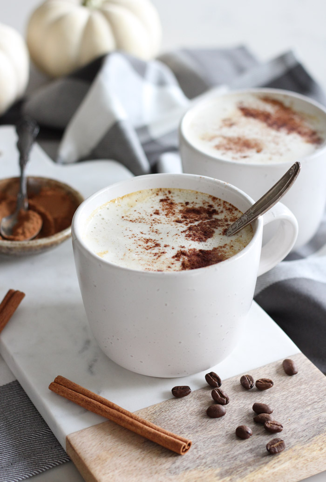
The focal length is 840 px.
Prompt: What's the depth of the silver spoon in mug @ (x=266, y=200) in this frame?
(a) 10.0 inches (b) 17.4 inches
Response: (b)

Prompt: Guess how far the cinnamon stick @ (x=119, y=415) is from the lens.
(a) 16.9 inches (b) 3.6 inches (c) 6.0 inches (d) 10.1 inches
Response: (a)

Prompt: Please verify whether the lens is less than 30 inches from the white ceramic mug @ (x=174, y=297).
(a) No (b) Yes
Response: (b)

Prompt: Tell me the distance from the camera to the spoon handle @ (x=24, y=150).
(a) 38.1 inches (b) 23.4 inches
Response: (b)

